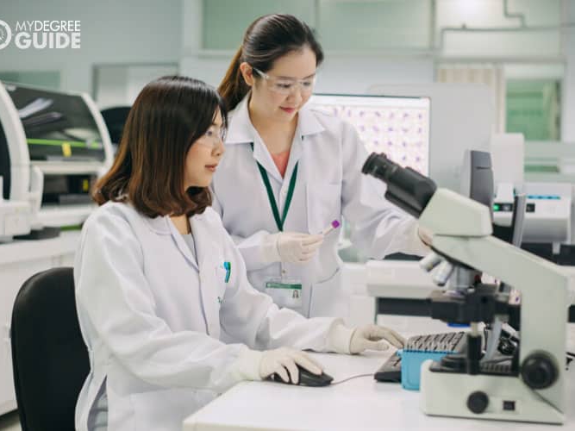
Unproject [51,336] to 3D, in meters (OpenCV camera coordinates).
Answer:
(-0.44, 0.23, 1.34)

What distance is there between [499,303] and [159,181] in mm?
641

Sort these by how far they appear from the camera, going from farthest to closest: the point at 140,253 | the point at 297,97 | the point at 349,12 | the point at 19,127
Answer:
the point at 349,12, the point at 19,127, the point at 297,97, the point at 140,253

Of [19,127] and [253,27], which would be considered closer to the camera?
[253,27]

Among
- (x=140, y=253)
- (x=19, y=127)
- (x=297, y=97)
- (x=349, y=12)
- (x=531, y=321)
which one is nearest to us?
(x=531, y=321)

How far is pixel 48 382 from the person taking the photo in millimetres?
1308

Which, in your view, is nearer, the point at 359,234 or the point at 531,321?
the point at 531,321

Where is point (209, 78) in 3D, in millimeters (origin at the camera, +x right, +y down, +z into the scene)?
(-652, -1155, 6008)

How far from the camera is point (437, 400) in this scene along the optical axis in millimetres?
1047

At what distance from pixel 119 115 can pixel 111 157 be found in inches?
41.8

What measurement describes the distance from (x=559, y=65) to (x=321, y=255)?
4.87 meters

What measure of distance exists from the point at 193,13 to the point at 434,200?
5325mm

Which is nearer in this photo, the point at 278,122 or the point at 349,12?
the point at 278,122

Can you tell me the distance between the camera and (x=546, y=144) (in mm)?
4322

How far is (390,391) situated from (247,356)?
9.7 inches

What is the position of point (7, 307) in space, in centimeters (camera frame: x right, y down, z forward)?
(-113, 37, 289)

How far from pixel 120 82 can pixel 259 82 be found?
17.3 feet

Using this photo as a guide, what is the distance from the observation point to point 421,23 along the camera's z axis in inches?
229

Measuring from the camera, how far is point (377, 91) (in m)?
3.00

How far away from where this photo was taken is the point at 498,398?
1.04 m

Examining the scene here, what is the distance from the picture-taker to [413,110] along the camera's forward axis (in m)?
2.74

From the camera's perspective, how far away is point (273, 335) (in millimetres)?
1480

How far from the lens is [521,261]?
103 centimetres
